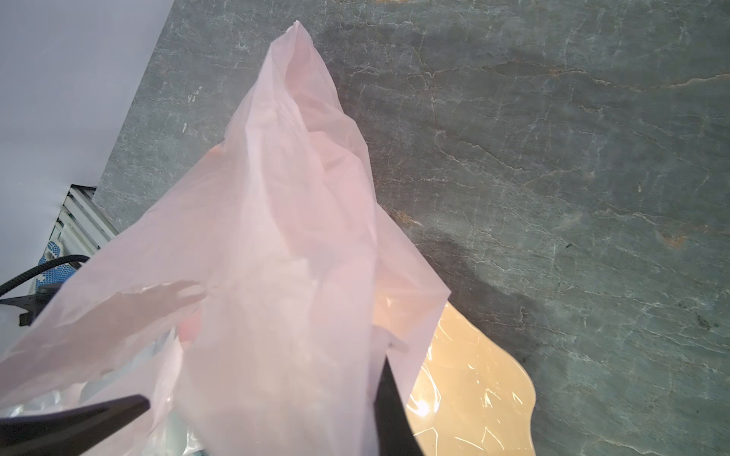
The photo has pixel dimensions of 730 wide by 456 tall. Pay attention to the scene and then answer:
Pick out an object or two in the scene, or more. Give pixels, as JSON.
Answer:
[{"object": "pink bag", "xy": [276, 236]}]

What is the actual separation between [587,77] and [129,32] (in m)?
0.75

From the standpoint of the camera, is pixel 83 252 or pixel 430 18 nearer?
pixel 430 18

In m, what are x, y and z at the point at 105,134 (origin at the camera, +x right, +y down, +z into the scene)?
(-0.540, -0.164, 0.523)

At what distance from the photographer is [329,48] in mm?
357

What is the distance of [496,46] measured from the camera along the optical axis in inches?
11.21

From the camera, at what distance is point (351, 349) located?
8.5 centimetres

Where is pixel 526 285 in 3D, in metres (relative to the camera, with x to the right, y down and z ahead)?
(0.159, 0.062, 0.258)

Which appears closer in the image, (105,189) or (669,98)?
(669,98)

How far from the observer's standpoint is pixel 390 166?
12.39 inches

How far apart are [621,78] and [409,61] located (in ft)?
0.70

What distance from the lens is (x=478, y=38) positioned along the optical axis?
0.956 ft

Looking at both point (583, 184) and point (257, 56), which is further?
point (257, 56)

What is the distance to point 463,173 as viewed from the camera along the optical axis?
0.939 feet

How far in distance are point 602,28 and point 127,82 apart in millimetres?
762

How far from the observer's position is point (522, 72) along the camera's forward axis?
0.27m

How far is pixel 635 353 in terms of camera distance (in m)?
0.23

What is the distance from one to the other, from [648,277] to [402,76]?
31.3cm
